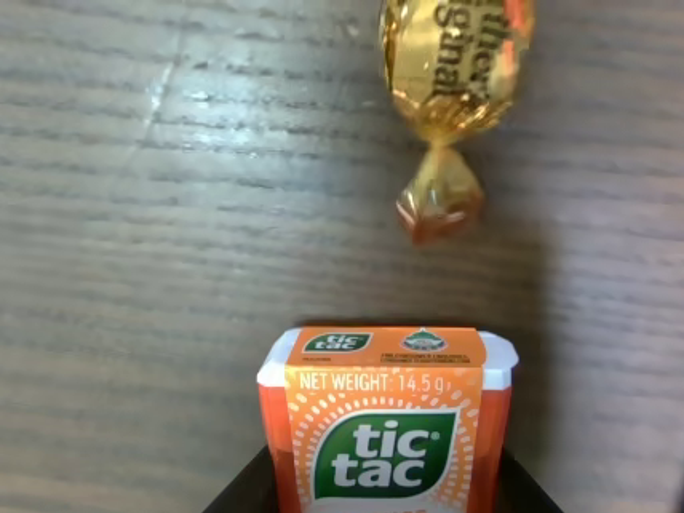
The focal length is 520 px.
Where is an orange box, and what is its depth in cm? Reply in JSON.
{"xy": [384, 397], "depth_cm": 7.4}
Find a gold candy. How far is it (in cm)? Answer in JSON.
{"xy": [456, 40], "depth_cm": 7.3}
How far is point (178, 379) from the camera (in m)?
0.100
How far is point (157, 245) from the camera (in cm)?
9.3
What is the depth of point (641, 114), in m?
0.085
